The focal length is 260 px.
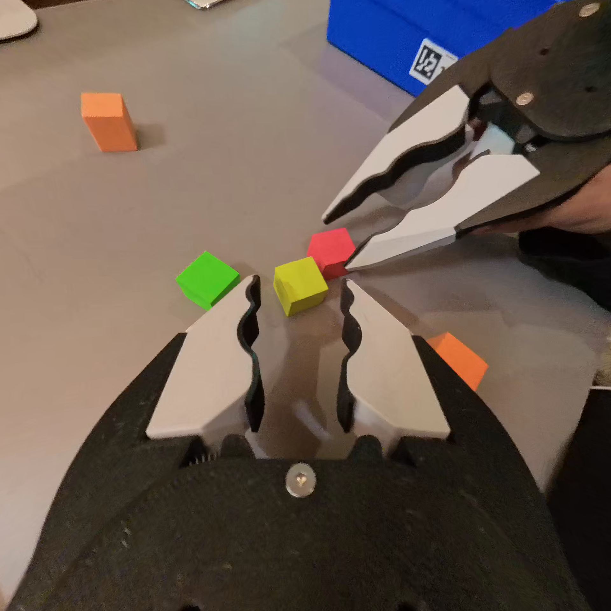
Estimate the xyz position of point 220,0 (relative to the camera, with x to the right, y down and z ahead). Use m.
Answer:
(-0.100, -0.359, 0.302)

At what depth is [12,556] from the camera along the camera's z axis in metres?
0.11

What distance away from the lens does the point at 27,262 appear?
15.8cm

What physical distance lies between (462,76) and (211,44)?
275 millimetres

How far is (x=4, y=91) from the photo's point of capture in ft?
0.67

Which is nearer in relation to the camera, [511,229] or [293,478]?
[293,478]

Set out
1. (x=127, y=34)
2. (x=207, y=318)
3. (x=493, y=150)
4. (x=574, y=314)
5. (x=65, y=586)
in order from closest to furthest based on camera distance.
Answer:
(x=65, y=586)
(x=207, y=318)
(x=493, y=150)
(x=574, y=314)
(x=127, y=34)

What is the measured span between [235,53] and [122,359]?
32.6 centimetres

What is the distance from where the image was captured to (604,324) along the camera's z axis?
217 millimetres

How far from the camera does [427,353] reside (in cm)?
8.5

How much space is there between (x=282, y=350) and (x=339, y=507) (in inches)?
4.75

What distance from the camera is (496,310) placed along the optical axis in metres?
0.20

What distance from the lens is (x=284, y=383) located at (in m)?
0.16

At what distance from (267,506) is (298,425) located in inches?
4.28

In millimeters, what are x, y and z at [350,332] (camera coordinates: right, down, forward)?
(19, 11, 106)

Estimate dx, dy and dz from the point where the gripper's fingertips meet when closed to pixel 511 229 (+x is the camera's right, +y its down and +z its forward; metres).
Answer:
(0.132, -0.034, 0.011)

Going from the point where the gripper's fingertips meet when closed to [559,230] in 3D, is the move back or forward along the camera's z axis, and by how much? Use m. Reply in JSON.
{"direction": "forward", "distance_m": 0.043}

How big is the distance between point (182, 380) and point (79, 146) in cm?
23.3

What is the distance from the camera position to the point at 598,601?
0.367 ft

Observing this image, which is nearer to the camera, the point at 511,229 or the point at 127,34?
the point at 511,229

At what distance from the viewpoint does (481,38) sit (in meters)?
0.23

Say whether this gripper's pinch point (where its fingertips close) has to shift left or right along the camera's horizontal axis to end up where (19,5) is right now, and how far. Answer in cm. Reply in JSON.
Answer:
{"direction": "left", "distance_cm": 26.5}

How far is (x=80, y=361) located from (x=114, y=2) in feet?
1.25

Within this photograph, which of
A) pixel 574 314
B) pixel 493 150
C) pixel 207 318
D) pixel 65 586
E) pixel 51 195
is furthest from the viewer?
pixel 574 314

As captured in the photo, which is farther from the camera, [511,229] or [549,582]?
[511,229]

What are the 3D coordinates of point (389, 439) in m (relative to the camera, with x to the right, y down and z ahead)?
(0.021, 0.034, 0.064)

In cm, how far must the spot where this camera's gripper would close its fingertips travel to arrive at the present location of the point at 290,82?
25.1
